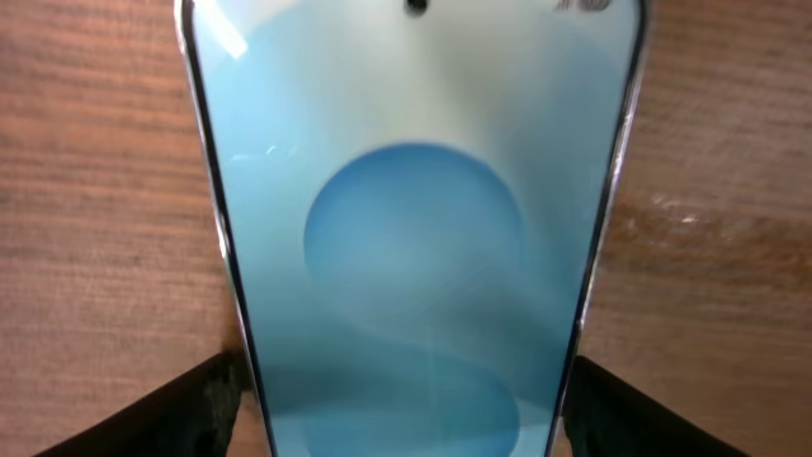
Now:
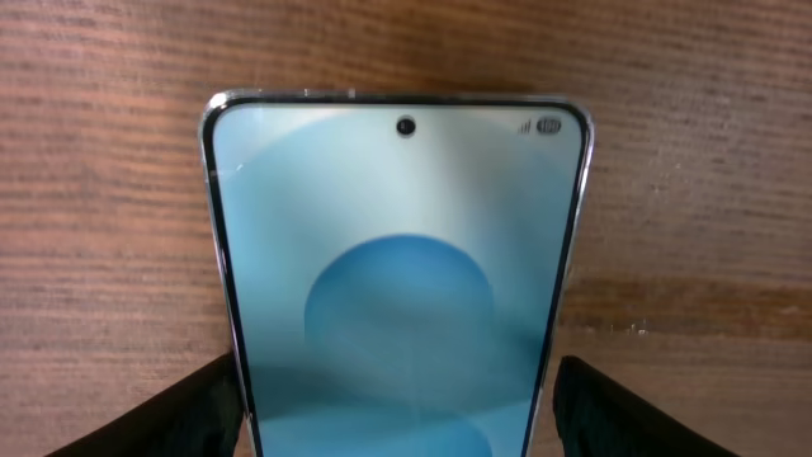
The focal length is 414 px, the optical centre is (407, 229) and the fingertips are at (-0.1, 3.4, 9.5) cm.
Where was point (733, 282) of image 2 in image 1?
[787, 219]
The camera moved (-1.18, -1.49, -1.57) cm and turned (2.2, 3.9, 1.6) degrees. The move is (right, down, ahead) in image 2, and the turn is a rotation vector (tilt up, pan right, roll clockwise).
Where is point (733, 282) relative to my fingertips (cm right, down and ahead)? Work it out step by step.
Same point in image 1: (787, 219)
Lens distortion: small
Without the rotation = (787, 219) rotated by (-2.2, -3.9, -1.6) degrees = (738, 225)
Parallax in y = 225 − 282 = -57 px
Pixels from centre = 225 − 229 = -4 px
Depth = (focal length × move down − pixels from centre × move ahead) ÷ parallax = (414 × (-1.49) − (-4) × (-1.57)) ÷ (-57) = (-616.86 − 6.28) ÷ (-57) = -623.14 ÷ (-57) = 10.9 cm
Right of the camera = (x − centre x) × depth ÷ focal length = (733 − 407) × 10.9 ÷ 414 = 8.6 cm
Down from the camera = (y − centre y) × depth ÷ focal length = (282 − 229) × 10.9 ÷ 414 = 1.4 cm
From the fingertips = (right, down, depth) − fingertips = (8.6, 1.4, 10.9) − (-0.1, 3.4, 9.5) = (8.7, -2.0, 1.4) cm
Is that point where the fingertips would close? no
